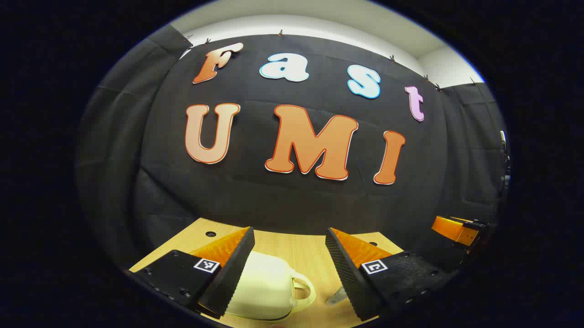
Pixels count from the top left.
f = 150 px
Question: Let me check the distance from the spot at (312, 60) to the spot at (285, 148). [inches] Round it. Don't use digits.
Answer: Twenty-one inches

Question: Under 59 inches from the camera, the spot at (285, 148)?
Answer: Yes

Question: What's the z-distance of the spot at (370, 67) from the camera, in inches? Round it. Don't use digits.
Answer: Nineteen inches

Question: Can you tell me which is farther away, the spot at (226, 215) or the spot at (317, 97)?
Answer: The spot at (226, 215)

